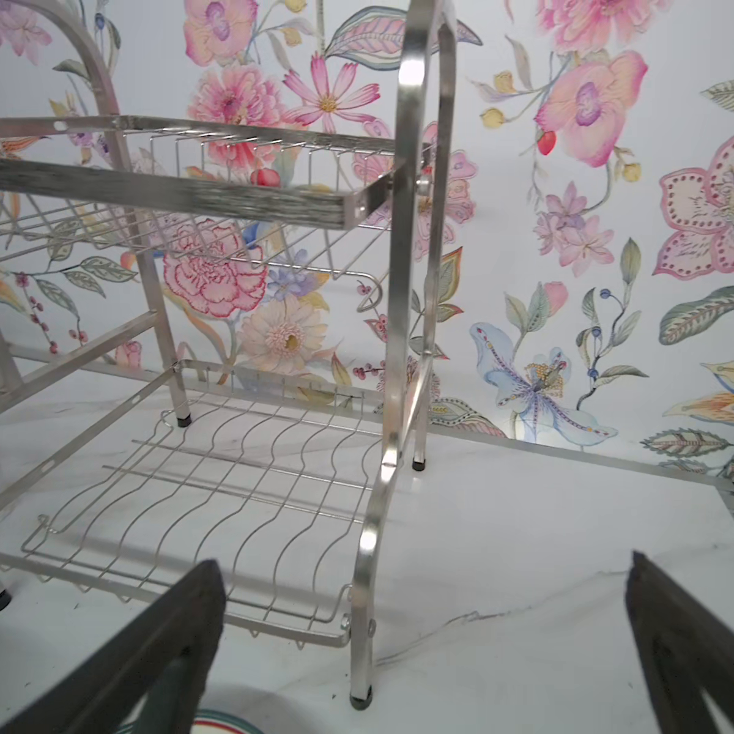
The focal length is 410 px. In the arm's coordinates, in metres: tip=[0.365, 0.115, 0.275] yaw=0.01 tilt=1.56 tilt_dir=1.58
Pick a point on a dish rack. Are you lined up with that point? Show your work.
Dish rack: at (259, 485)
Going straight down, the gripper lands: below the image
Offset right in the image ≈ -0.156 m
Offset up in the image ≈ 0.285 m
Image right, in the arm's axes = (cos(yaw), sin(yaw)) = (cos(0.01), sin(0.01)) = (1.000, 0.010)
Image up, in the arm's axes = (-sin(yaw), cos(yaw)) = (-0.010, 1.000)
Move = offset right * image right + offset up * image up = -0.156 * (1.000, 0.010) + 0.285 * (-0.010, 1.000) = (-0.159, 0.283) m
New position = tip + move = (0.365, 0.115) + (-0.159, 0.283) = (0.206, 0.398) m
Length of the move = sqrt((-0.159)^2 + 0.283^2) = 0.325 m
Lined up (within 0.02 m)? 0.325 >= 0.02, so no
